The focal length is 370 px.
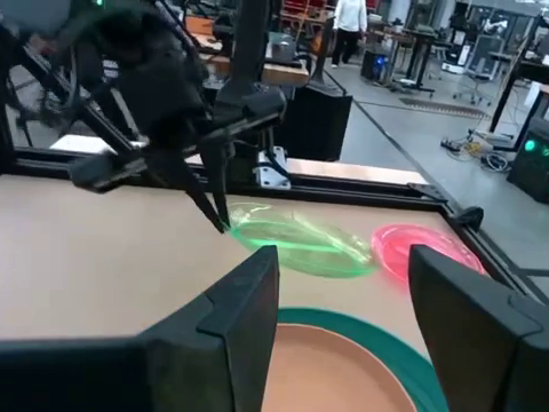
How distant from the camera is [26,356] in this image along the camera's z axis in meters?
0.037

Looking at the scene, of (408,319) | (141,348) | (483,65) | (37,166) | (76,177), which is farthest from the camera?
(483,65)

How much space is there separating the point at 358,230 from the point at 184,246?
10.16 inches

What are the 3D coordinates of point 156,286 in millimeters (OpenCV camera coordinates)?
(-129, 88, 418)

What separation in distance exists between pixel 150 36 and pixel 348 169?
52.1 cm

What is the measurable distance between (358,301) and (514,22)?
207.31 inches

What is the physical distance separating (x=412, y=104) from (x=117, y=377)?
5.480 metres

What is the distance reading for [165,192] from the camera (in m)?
0.595

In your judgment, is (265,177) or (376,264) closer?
(376,264)

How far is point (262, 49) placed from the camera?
1.761 ft

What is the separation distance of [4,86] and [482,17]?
17.428 ft

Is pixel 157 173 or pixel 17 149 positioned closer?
pixel 157 173

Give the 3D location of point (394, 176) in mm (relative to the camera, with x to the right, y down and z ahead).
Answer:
(243, -59, 737)

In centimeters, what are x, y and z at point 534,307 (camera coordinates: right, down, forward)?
(4.7, 1.8, 6.3)

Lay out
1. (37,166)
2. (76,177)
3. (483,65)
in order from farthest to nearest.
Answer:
(483,65)
(37,166)
(76,177)

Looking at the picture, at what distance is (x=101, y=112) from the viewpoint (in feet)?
1.821

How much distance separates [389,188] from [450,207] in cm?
11.2

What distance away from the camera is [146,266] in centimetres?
44.5

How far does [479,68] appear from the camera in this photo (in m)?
4.632

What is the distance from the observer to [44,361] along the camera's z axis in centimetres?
3.7

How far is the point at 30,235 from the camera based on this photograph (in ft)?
1.538

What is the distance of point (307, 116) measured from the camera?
2295 millimetres
